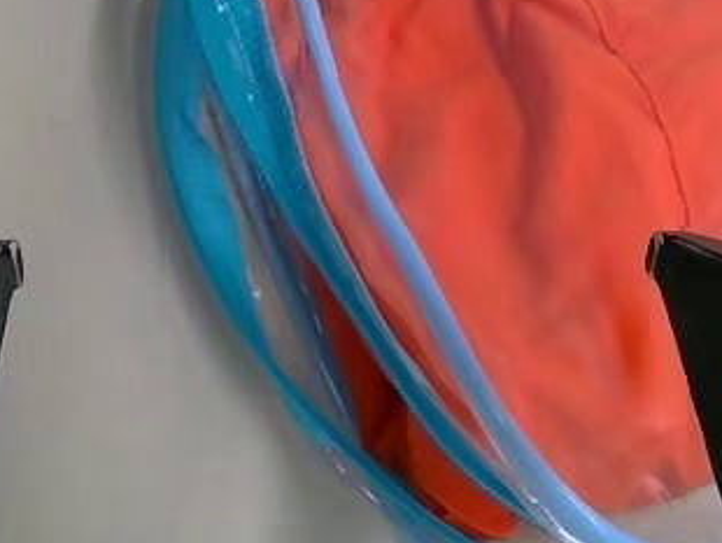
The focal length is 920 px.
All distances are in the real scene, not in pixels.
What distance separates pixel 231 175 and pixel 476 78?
2.27 inches

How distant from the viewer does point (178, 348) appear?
189 millimetres

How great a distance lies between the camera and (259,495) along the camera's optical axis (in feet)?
0.59

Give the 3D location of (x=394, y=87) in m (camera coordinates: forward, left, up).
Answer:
(0.194, -0.007, 0.040)

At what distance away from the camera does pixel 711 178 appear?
19.6 cm

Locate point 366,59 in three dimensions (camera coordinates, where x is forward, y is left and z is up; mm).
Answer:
(196, -1, 46)

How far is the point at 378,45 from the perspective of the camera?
0.20 metres

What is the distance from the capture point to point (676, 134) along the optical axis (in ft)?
0.65

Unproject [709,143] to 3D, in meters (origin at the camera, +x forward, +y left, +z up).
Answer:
(0.200, -0.075, 0.028)

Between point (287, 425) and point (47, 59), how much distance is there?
10.5 cm

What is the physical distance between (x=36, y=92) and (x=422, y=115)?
9.1 centimetres

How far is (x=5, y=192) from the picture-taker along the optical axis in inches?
7.61

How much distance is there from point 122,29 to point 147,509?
11.6 cm

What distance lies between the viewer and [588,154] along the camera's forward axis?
7.34 inches

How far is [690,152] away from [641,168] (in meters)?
0.02

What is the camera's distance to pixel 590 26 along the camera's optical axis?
20.8 cm

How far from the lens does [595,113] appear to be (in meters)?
0.19

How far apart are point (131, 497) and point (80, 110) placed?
8.9cm
